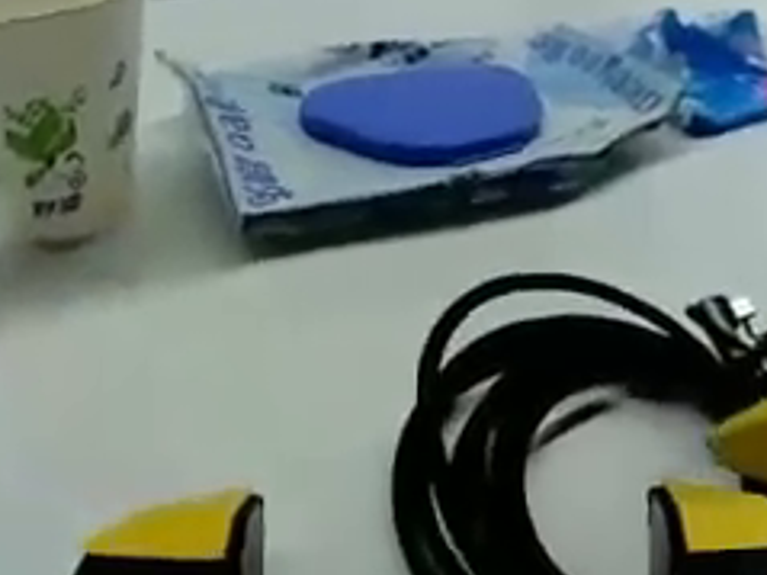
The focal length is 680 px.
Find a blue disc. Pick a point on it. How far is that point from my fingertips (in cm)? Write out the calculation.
Where the fingertips would meet: at (421, 472), depth ≈ 12.4 cm
Blue disc: at (415, 110), depth ≈ 28.1 cm
Ahead = object depth − fingertip depth = 28.1 − 12.4 = 15.7 cm
Right of the fingertips ≈ -0.5 cm
Down from the fingertips ≈ -9.2 cm
Straight-line distance = √(ahead² + right² + down²) = √(15.7² + (-0.5)² + (-9.2)²) = 18.2 cm
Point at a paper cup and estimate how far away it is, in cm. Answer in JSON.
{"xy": [40, 88], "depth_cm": 16.4}
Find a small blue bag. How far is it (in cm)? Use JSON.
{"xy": [720, 62], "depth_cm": 39.6}
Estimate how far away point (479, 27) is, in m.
0.41
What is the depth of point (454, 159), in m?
0.26
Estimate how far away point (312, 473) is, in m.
0.15
